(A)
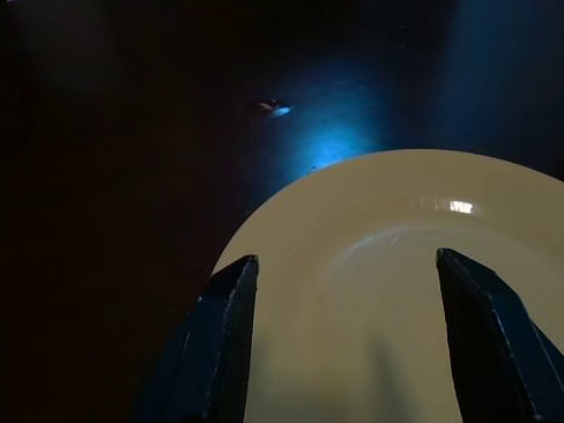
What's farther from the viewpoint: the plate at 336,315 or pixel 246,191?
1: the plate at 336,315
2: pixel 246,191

2

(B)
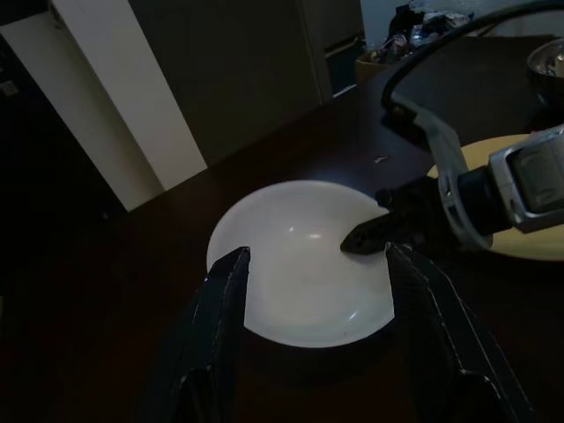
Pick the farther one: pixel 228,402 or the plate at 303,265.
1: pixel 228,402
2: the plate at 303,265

2

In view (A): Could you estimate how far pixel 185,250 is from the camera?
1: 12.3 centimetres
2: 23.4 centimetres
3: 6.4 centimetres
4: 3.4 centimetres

2

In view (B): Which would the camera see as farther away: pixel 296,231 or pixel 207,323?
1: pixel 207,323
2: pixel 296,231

2

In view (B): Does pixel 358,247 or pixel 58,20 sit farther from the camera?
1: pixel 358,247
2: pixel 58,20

2

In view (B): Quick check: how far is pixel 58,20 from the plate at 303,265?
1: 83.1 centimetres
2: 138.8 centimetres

1

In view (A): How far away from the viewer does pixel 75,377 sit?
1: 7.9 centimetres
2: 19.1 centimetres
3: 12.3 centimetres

2

